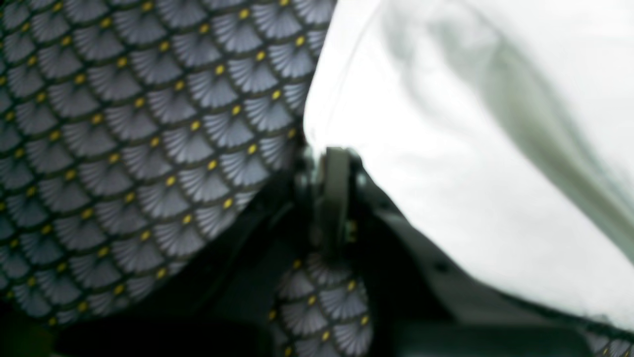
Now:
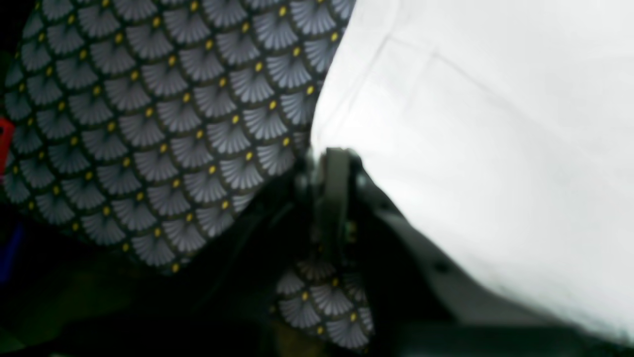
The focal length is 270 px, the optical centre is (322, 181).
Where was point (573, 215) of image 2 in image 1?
[525, 271]
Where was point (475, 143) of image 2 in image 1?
[422, 198]
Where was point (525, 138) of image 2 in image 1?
[472, 192]
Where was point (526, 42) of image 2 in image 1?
[466, 96]
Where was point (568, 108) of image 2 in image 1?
[512, 161]
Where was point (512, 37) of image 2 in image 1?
[452, 91]
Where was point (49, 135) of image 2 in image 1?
out of view
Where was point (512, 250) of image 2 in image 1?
hidden
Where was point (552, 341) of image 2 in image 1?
on the gripper
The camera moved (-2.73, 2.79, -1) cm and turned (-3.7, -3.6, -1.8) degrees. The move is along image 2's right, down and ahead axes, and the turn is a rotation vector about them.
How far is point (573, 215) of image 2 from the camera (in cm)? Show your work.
Match in image 1: (525, 271)
Lens distortion: small
Corrected for the turn = (525, 271) rotated by (3.7, 3.6, 1.8) degrees = (545, 263)
Parallax in y = 263 − 215 = 48 px
Pixels from centre = 263 − 181 = 82 px
Depth = (focal length × move down − pixels from centre × move ahead) ÷ parallax = (270 × 2.79 − 82 × (-1)) ÷ 48 = (753.3 − (-82)) ÷ 48 = 835.3 ÷ 48 = 17.4 cm
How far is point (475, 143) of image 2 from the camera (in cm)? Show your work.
Match in image 1: (422, 198)
Lens distortion: small
Corrected for the turn = (422, 198) rotated by (3.7, 3.6, 1.8) degrees = (441, 184)
Parallax in y = 184 − 143 = 41 px
Pixels from centre = 184 − 181 = 3 px
Depth = (focal length × move down − pixels from centre × move ahead) ÷ parallax = (270 × 2.79 − 3 × (-1)) ÷ 41 = (753.3 − (-3)) ÷ 41 = 756.3 ÷ 41 = 18.4 cm
